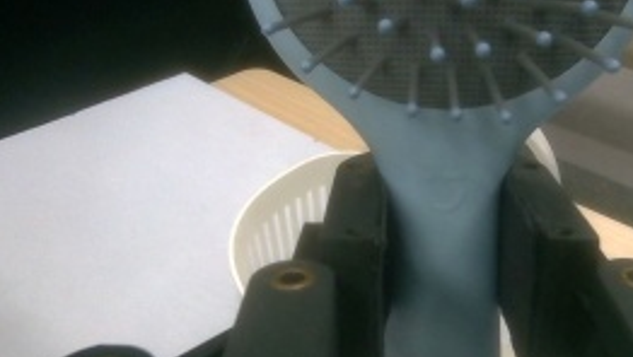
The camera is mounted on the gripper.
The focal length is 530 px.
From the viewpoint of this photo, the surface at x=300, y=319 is 2.5in away.
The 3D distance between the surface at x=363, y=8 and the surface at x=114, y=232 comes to 14.0in.
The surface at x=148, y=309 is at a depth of 13.4in.
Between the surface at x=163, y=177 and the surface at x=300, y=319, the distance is 15.9in.
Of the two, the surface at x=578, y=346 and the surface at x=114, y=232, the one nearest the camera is the surface at x=578, y=346.
